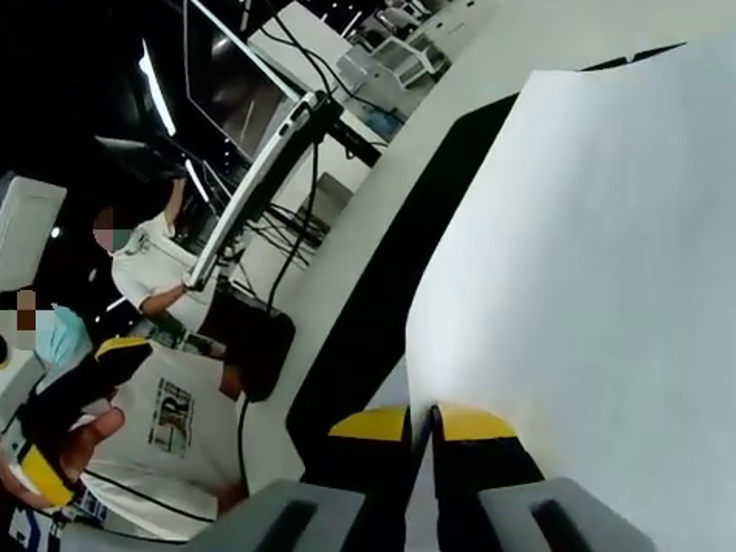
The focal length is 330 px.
Question: the camera and the surface at (265, 14) less than 50 inches apart? Answer yes or no.
Answer: no

Question: Report the depth value at the surface at (251, 490). In inches, please. Round it. Digits only.
Answer: 9

Question: how far away is the surface at (524, 269) from the surface at (288, 459)
In inches, please. Round it. Digits only.
Answer: 8

Question: Please determine how far apart the surface at (464, 388) and the surface at (188, 379) are. In inches, please. Round it. Digits only.
Answer: 27

Question: The surface at (288, 459) is how far from the camera? In inches, please. Round it. Digits only.
Answer: 8

